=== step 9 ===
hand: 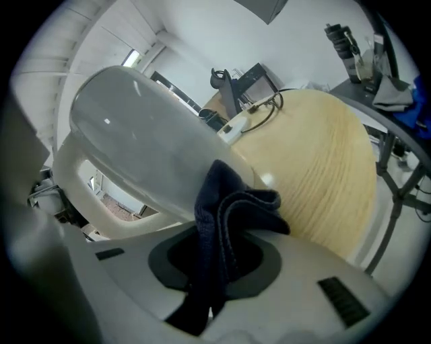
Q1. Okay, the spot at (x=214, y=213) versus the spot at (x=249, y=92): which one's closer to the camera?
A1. spot at (x=214, y=213)

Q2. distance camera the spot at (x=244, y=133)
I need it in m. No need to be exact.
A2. 0.26

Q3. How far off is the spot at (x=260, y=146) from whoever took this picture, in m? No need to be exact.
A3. 0.17

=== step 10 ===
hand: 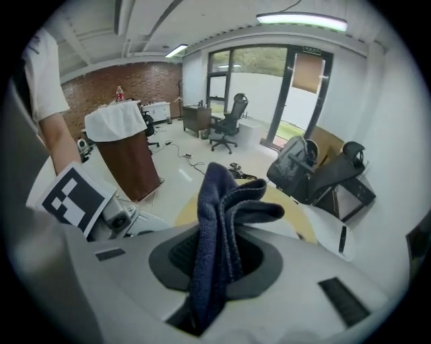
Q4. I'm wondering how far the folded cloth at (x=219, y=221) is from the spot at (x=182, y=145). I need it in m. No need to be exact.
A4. 2.35

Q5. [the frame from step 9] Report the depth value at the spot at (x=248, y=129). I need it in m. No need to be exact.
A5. 0.24

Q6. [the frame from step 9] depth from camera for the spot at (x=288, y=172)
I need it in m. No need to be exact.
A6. 0.10

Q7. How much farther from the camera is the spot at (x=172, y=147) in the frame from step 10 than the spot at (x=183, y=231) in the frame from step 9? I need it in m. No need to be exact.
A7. 2.02

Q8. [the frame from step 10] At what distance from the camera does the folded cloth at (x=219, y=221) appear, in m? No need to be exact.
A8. 0.08

